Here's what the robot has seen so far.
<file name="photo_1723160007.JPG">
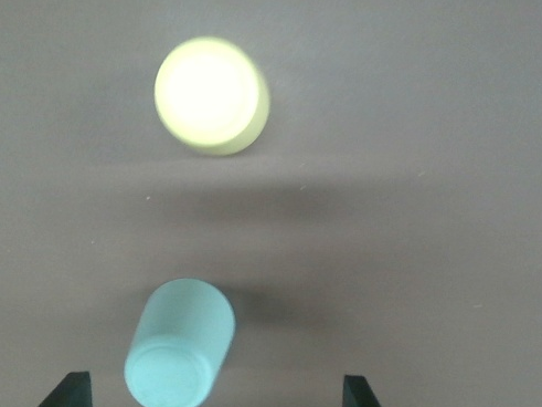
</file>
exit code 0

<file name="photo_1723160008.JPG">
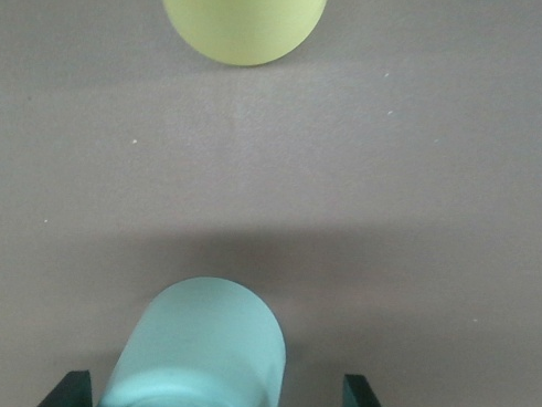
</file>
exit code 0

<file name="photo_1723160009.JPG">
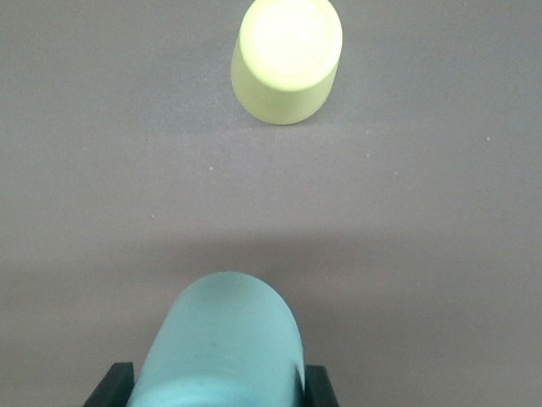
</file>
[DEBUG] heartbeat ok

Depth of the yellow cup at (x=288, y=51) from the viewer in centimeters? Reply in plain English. The yellow cup at (x=288, y=51) sits about 23.7 cm away.
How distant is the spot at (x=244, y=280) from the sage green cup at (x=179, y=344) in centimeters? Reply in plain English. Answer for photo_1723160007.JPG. My estimate is 9.2 cm.
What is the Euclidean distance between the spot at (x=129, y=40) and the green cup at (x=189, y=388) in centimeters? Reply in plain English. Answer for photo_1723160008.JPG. Approximately 15.4 cm.
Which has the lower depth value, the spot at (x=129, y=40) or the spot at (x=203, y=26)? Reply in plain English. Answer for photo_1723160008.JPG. The spot at (x=203, y=26) is nearer.
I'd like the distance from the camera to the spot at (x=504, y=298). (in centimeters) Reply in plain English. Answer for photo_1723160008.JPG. The spot at (x=504, y=298) sits about 20.4 cm away.
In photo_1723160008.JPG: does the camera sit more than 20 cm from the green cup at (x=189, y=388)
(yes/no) No
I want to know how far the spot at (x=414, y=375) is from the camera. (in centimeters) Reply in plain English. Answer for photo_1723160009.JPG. Approximately 33.7 cm.
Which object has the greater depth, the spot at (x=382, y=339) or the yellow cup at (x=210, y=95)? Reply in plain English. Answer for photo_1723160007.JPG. the spot at (x=382, y=339)
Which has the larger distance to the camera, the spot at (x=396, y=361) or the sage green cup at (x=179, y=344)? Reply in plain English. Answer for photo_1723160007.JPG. The spot at (x=396, y=361) is the farther one.
